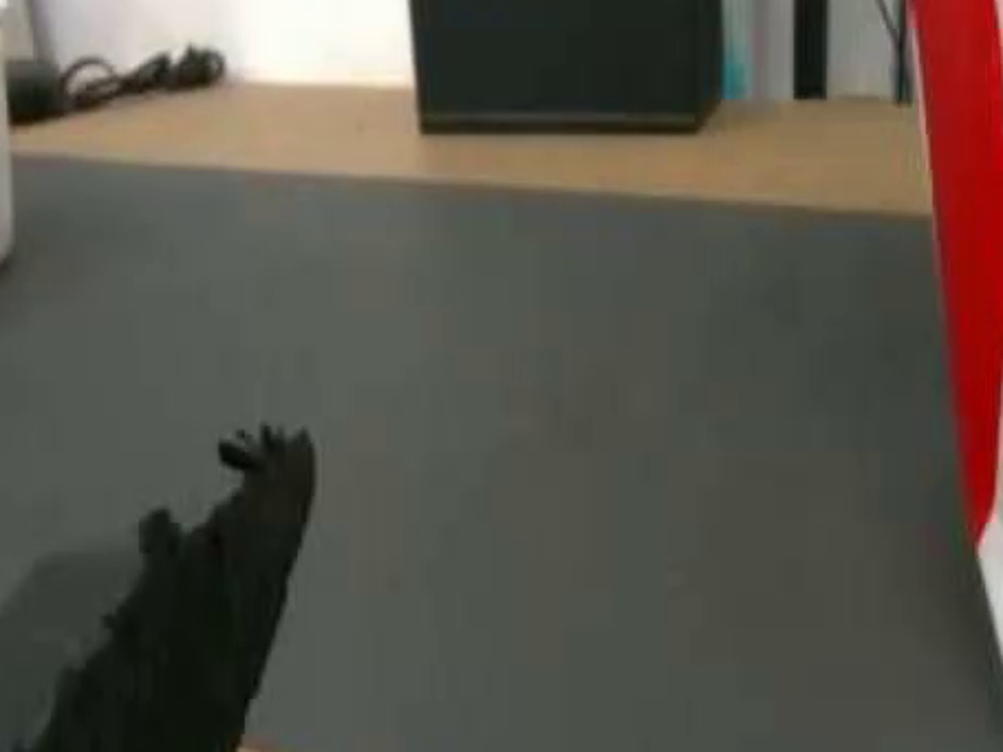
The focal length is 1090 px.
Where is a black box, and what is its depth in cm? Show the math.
Location: (538, 31)
Opposite edges: (412, 35), (720, 30)
Size in the image = √((720 − 412)² + (35 − 30)²) = 308 px
True size ≈ 21.3 cm
Depth = focal length × true size / size in the image = 1090 × 21.3 / 308 = 75.4 cm
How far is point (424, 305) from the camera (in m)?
0.511
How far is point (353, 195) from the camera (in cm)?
65.4
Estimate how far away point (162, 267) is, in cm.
56.5
